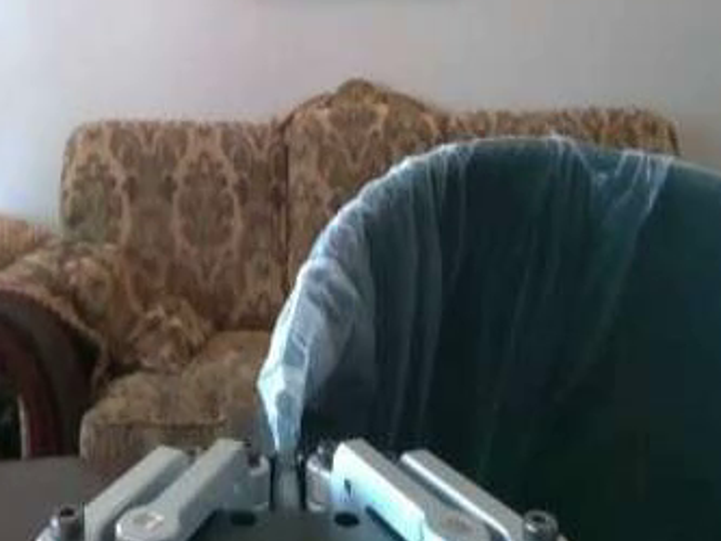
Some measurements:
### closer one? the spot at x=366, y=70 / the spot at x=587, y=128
spot at x=587, y=128

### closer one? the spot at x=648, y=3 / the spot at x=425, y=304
spot at x=425, y=304

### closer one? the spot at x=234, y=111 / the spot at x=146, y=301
spot at x=146, y=301

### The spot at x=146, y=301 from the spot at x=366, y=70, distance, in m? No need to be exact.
1.1

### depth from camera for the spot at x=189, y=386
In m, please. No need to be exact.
1.8

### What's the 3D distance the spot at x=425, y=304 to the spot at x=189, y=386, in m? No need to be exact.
1.6

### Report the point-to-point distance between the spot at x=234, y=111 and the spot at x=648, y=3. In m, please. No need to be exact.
1.5

